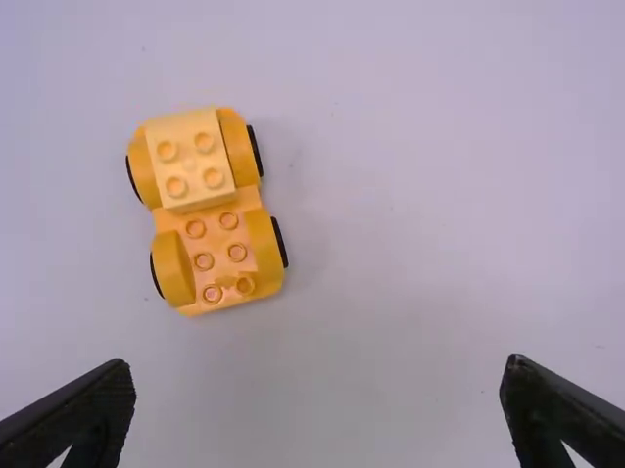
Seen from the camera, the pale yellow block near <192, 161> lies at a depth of 16.6 centimeters.
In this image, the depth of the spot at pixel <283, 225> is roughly 20.8 centimeters.
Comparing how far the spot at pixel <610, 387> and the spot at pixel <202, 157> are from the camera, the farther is the spot at pixel <610, 387>.
